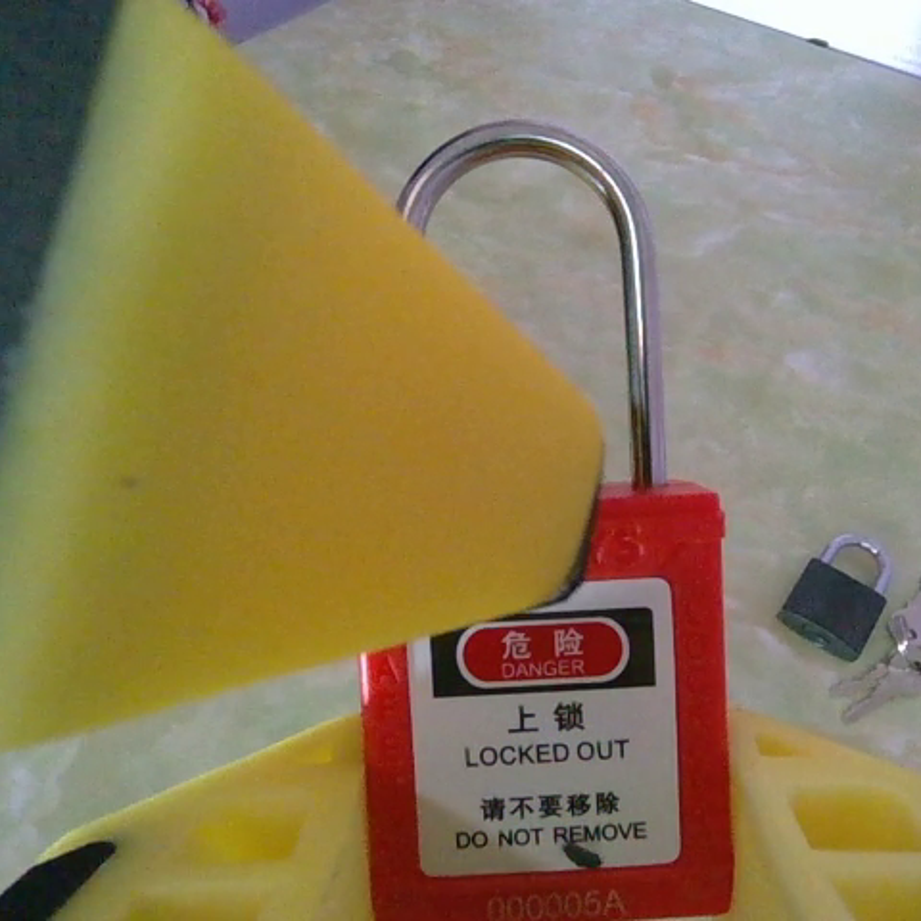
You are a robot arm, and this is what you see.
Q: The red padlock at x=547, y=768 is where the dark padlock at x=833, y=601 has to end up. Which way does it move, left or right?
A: Left.
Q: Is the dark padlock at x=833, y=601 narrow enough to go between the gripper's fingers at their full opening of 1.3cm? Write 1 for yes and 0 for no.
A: 0
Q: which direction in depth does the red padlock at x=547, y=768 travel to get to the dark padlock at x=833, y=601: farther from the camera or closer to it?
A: Farther.
